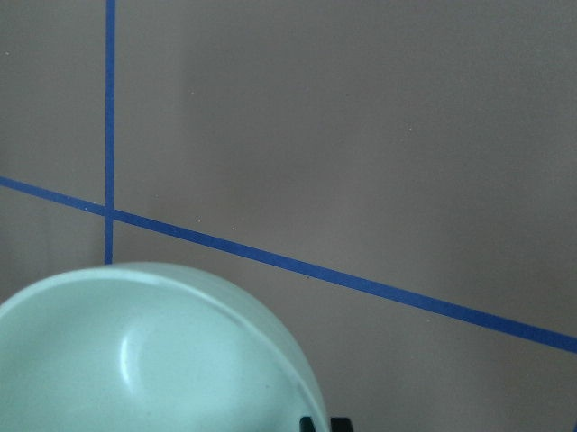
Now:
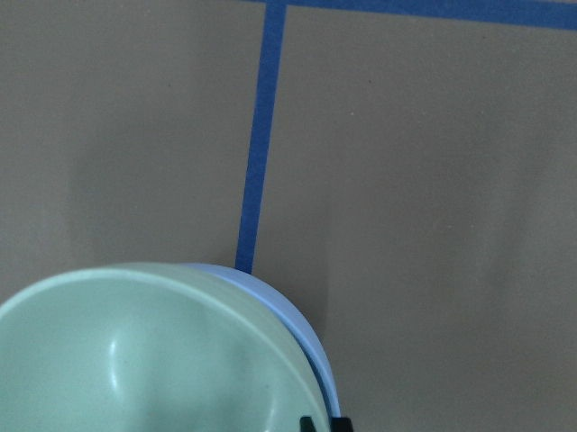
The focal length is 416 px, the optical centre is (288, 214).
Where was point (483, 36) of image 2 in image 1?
[190, 247]
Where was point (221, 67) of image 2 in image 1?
[89, 242]
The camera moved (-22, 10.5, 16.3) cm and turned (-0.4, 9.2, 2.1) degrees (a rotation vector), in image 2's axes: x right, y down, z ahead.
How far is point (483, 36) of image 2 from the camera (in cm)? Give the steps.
In image 1: (190, 247)
Lens distortion: small
Without the rotation = (190, 247) rotated by (0.4, -9.2, -2.1) degrees = (117, 251)
Parallax in x = 117 - 483 = -366 px
Pixels from centre = 117 - 288 = -171 px
Depth = (focal length × move right - pixels from centre × move ahead) / parallax = (416 × (-22) - (-171) × 16.3) / (-366) = (-9152 - (-2787.3)) / (-366) = -6364.7 / (-366) = 17.4 cm
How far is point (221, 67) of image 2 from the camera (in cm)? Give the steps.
In image 1: (89, 242)
Lens distortion: small
Without the rotation = (89, 242) rotated by (0.4, -9.2, -2.1) degrees = (1, 251)
Parallax in x = 1 - 221 = -220 px
Pixels from centre = 1 - 288 = -287 px
Depth = (focal length × move right - pixels from centre × move ahead) / parallax = (416 × (-22) - (-287) × 16.3) / (-220) = (-9152 - (-4678.1)) / (-220) = -4473.9 / (-220) = 20.3 cm
